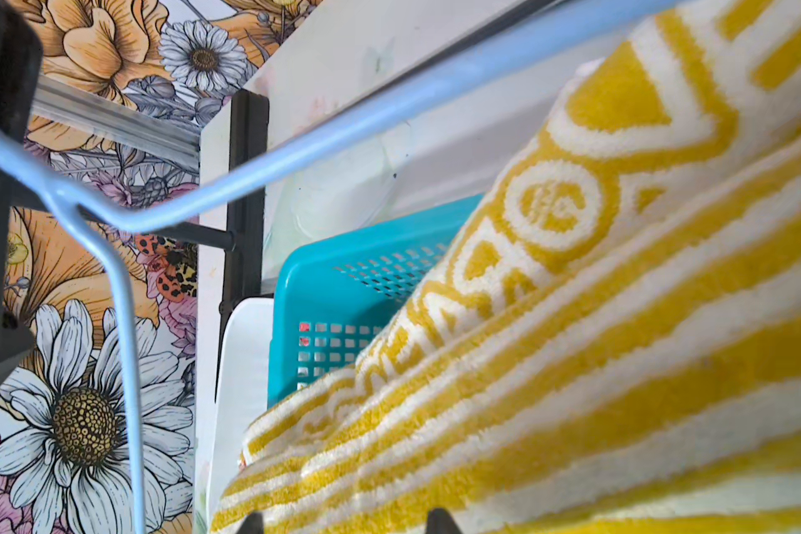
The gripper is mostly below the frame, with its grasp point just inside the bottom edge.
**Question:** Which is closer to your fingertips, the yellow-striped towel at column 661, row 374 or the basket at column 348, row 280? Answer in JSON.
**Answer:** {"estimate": "yellow-striped towel"}

